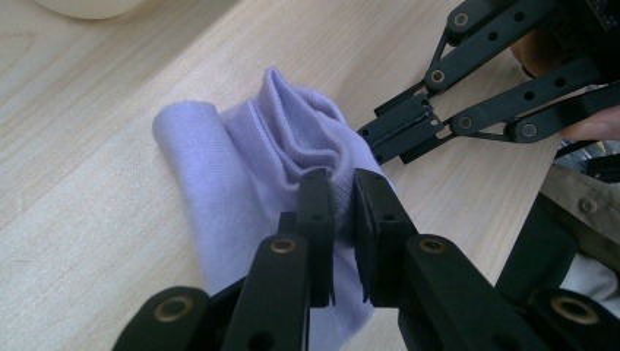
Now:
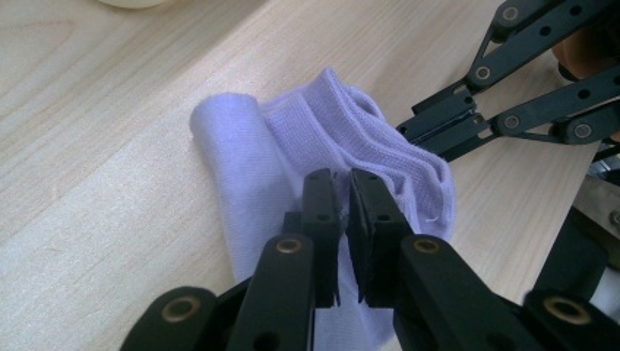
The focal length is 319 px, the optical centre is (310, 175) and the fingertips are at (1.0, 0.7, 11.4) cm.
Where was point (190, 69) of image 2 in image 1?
[155, 78]
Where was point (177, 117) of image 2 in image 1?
[143, 126]
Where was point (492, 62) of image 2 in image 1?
[446, 65]
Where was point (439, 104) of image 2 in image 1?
[399, 107]
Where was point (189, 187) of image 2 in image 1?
[156, 195]
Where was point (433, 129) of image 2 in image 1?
[393, 131]
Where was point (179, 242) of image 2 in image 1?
[147, 248]
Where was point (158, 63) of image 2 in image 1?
[122, 73]
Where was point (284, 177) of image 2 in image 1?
[245, 179]
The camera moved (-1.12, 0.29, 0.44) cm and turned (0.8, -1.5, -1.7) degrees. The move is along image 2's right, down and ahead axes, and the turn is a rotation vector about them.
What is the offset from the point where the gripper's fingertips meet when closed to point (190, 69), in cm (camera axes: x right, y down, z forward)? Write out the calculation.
Match in image 1: (155, 78)
Lens distortion: small
Without the rotation = (155, 78) rotated by (-0.8, 1.5, 1.7) degrees = (169, 80)
Shift in x = 169 - 190 = -21 px
Pixels from centre = 169 - 310 = -141 px
Depth = (focal length * move right - pixels from centre * move ahead) / shift = (319 * (-1.12) - (-141) * 0.44) / (-21) = (-357.28 - (-62.04)) / (-21) = -295.24 / (-21) = 14.1 cm
Right of the camera = (x - centre x) * depth / focal length = (190 - 310) * 14.1 / 319 = -5.3 cm
Down from the camera = (y - centre y) * depth / focal length = (69 - 175) * 14.1 / 319 = -4.7 cm
Offset = (right, down, depth) - fingertips = (-5.3, -4.7, 14.1) - (1.0, 0.7, 11.4) = (-6.3, -5.4, 2.7) cm
Between the fingers? no
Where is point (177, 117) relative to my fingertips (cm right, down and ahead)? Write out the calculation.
Match in image 1: (143, 126)
Lens distortion: small
Without the rotation = (143, 126) rotated by (-0.8, 1.5, 1.7) degrees = (155, 126)
Shift in x = 155 - 177 = -22 px
Pixels from centre = 155 - 310 = -155 px
Depth = (focal length * move right - pixels from centre * move ahead) / shift = (319 * (-1.12) - (-155) * 0.44) / (-22) = (-357.28 - (-68.2)) / (-22) = -289.08 / (-22) = 13.1 cm
Right of the camera = (x - centre x) * depth / focal length = (177 - 310) * 13.1 / 319 = -5.5 cm
Down from the camera = (y - centre y) * depth / focal length = (117 - 175) * 13.1 / 319 = -2.4 cm
Offset = (right, down, depth) - fingertips = (-5.5, -2.4, 13.1) - (1.0, 0.7, 11.4) = (-6.5, -3.1, 1.7) cm
Between the fingers? no
